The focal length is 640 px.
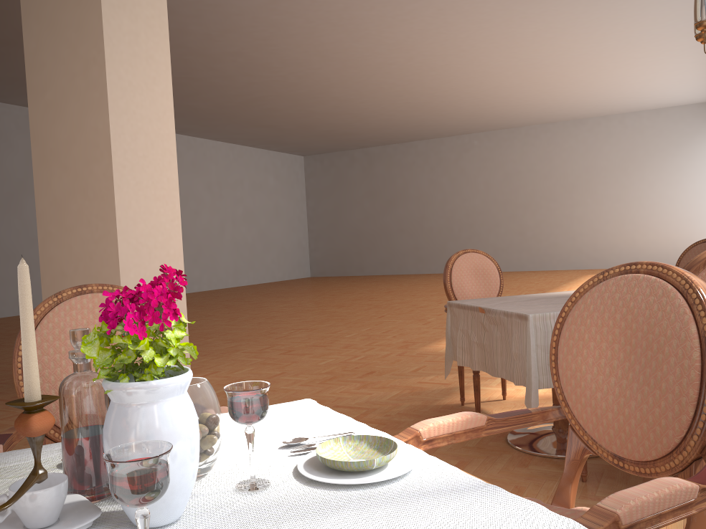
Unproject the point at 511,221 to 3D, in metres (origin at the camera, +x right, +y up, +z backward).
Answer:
(4.47, 1.22, -17.88)

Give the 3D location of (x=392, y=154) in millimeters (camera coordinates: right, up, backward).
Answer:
(1198, 3373, -19518)

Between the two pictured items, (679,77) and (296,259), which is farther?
(296,259)

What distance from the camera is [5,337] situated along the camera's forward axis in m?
8.62

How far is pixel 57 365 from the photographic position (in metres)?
1.52

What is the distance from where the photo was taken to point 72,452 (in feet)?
2.66

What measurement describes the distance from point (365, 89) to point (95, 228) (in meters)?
8.61

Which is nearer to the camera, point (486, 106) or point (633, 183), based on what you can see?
point (486, 106)

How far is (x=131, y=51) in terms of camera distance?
4791mm

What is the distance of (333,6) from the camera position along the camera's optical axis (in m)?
8.04

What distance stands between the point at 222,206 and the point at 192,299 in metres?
4.21

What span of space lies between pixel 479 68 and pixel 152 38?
7.59m

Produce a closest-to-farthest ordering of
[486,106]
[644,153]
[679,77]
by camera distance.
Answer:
[679,77] → [486,106] → [644,153]

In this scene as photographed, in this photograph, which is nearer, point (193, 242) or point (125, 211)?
point (125, 211)

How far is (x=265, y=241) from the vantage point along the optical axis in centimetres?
1904

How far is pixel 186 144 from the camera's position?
16.2 m

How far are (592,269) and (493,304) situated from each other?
14.8 meters

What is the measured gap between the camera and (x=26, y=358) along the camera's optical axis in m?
0.65

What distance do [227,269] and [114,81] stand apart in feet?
42.7

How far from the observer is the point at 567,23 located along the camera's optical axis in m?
9.15

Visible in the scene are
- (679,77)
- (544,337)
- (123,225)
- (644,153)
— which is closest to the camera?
(544,337)

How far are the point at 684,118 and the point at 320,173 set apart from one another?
10.6m

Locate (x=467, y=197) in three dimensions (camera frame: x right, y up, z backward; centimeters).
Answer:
(332, 194, -1846)
